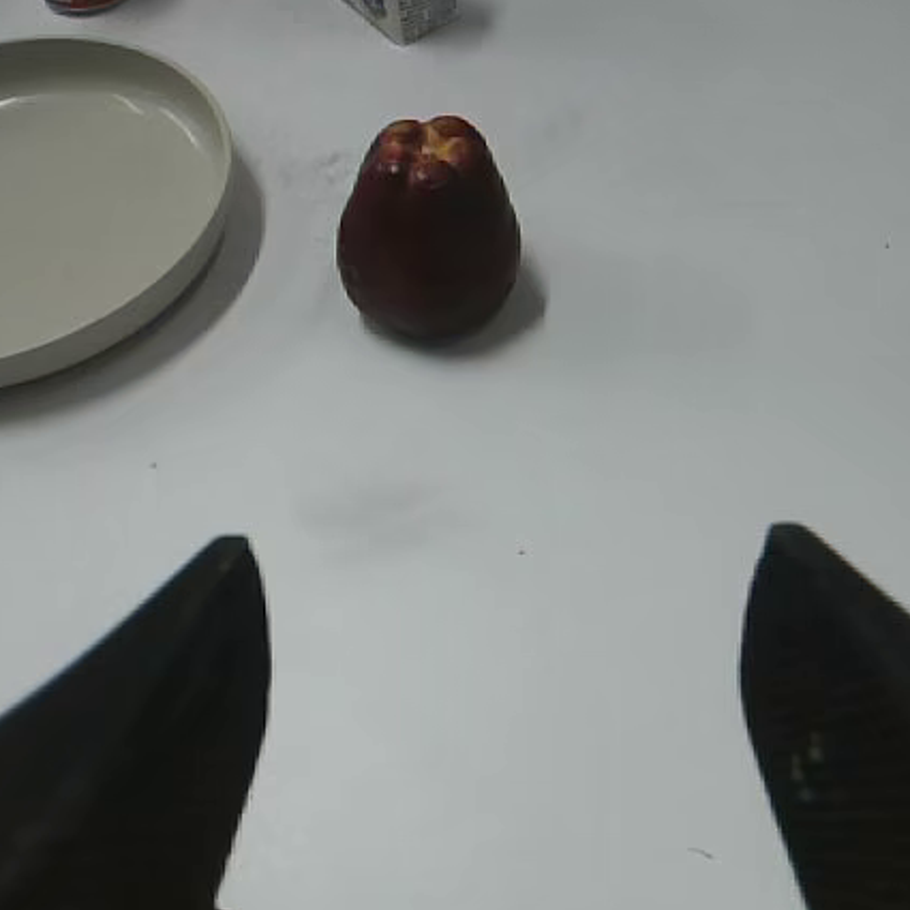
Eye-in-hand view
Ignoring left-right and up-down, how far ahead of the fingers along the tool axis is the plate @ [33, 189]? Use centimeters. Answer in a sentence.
In the gripper's forward direction, the gap from the tips to the plate @ [33, 189] measures 38 centimeters.
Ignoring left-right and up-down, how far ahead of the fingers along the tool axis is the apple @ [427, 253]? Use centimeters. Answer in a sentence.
In the gripper's forward direction, the gap from the tips to the apple @ [427, 253] measures 26 centimeters.
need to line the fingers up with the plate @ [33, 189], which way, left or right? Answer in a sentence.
To reach the plate @ [33, 189], the hand has to go left.
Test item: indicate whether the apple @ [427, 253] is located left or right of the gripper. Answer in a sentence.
With the gripper as reference, the apple @ [427, 253] sits to the left.
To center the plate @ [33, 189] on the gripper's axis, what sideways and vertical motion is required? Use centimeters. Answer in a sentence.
To center the plate @ [33, 189] on the tool axis, the gripper moves 21 centimeters to the left and 4 centimeters down.
